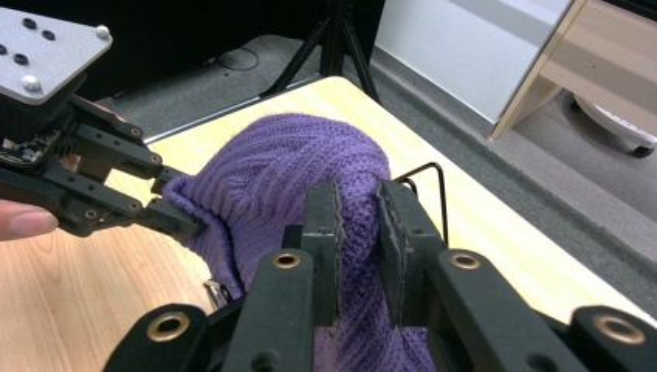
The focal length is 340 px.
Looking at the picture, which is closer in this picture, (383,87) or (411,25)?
(411,25)

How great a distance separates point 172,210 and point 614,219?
4.874 ft

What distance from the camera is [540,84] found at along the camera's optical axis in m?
1.283

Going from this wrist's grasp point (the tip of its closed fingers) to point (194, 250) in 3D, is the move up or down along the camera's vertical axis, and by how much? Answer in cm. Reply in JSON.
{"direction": "down", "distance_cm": 3.4}

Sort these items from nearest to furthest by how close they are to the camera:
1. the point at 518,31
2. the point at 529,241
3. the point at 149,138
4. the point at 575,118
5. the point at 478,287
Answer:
the point at 478,287, the point at 529,241, the point at 518,31, the point at 149,138, the point at 575,118

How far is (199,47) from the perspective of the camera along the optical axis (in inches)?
54.62

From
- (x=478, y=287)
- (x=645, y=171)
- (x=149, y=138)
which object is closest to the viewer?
(x=478, y=287)

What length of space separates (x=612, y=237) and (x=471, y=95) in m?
0.713

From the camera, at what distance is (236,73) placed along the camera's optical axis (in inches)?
61.07

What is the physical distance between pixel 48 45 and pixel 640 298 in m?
1.425

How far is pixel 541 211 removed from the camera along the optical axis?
46.49 inches

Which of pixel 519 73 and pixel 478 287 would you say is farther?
pixel 519 73

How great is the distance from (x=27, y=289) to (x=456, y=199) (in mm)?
470

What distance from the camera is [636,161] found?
138.5 centimetres

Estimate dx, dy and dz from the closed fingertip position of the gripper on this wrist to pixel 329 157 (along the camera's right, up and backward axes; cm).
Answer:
(-0.8, 2.0, -1.7)

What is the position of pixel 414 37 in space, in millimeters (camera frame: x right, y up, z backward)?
(384, 654, -1471)

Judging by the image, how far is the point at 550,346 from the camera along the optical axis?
0.049 metres

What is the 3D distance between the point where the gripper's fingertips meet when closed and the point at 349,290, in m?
0.028

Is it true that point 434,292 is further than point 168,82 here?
No

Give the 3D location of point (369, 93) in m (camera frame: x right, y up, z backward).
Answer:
(0.174, 0.381, -1.377)

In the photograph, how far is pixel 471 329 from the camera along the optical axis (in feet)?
0.178

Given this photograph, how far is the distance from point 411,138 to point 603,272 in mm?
991

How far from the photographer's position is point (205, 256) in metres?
0.223

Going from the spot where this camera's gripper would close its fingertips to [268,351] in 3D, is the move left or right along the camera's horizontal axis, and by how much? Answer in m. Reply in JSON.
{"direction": "left", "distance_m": 0.017}

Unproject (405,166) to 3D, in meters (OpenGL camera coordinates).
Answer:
(0.107, 0.028, -0.461)

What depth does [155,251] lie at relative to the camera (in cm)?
35.1

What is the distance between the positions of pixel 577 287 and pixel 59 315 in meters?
0.524
